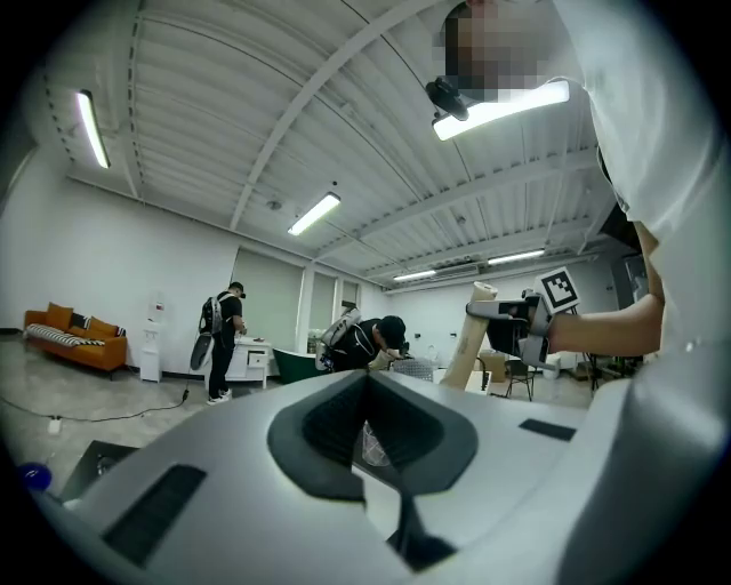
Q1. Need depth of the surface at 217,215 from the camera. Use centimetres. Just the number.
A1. 236.3

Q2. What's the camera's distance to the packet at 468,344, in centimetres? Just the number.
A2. 26.2

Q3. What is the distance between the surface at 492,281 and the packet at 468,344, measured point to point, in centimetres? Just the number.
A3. 463.5

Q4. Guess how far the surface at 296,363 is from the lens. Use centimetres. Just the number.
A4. 276.7

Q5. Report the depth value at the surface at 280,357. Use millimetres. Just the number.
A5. 2798

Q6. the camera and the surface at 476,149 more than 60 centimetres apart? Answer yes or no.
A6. Yes.

